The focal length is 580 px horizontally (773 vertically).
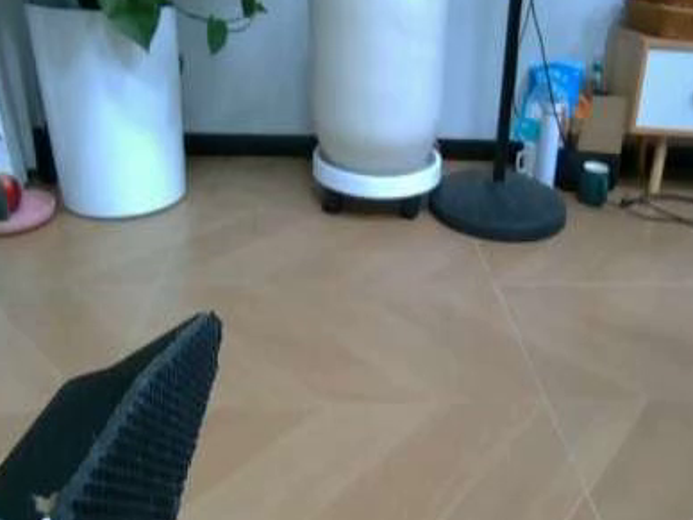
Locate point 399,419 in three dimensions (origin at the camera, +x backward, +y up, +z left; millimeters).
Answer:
(-1022, -215, -97)

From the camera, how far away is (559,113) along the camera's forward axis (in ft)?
6.245

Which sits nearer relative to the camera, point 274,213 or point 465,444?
point 465,444

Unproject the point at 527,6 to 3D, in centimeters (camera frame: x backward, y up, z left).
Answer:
(-208.2, 68.7, -66.1)

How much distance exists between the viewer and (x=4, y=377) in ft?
3.669

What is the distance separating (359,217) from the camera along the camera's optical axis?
176.2 centimetres

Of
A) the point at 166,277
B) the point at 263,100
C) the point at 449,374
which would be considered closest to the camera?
the point at 449,374

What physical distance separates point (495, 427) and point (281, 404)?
1.278 ft

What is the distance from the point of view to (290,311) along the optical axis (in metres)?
1.311

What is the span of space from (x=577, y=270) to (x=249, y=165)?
118.7cm

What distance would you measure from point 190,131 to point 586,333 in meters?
1.529

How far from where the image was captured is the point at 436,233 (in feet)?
5.486

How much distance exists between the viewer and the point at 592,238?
65.22 inches

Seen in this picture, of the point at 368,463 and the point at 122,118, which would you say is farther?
the point at 122,118

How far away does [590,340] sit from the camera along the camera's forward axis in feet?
4.016

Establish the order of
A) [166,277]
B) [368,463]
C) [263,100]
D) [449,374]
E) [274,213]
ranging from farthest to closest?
[263,100]
[274,213]
[166,277]
[449,374]
[368,463]

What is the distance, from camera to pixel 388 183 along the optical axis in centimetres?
167.9

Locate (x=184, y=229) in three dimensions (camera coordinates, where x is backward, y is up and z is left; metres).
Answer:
(-1.666, 0.060, 0.444)

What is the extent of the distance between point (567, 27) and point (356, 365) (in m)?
1.481

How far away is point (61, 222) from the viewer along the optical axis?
1696mm

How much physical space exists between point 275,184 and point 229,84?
37.8 centimetres

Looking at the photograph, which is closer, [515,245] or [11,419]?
[11,419]

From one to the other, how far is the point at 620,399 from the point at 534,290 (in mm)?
373
